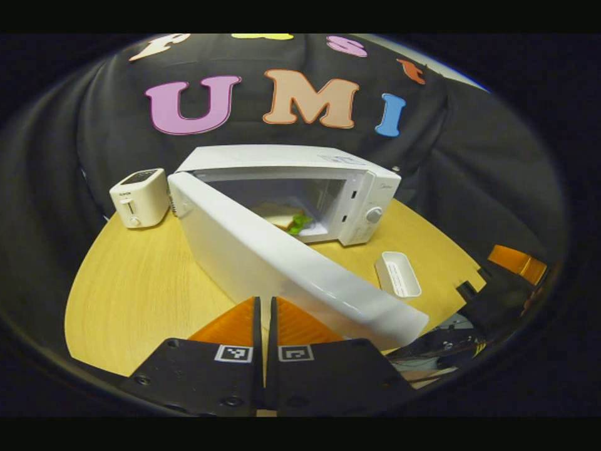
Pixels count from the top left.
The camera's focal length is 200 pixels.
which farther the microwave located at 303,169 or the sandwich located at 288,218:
The sandwich.
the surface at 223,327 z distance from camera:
9.3 cm.
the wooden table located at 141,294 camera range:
28.1 cm.
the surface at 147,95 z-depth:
36.6 cm.
